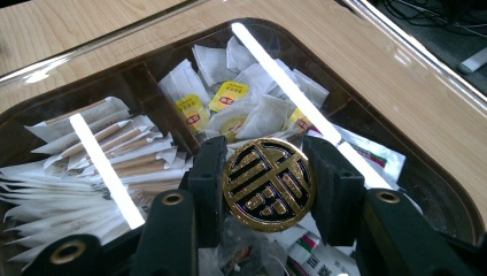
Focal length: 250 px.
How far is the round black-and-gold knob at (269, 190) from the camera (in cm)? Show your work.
Actual size ≈ 3.3 cm
Edge pixels: (269, 138), (269, 231)
Size in the image = 231 - 138 = 93 px
Distance from the camera = focal length × actual size / size in the image = 250 × 3.3 / 93 = 8.9 cm
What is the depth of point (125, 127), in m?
0.200
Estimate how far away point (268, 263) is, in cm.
14.3
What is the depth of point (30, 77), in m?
0.264
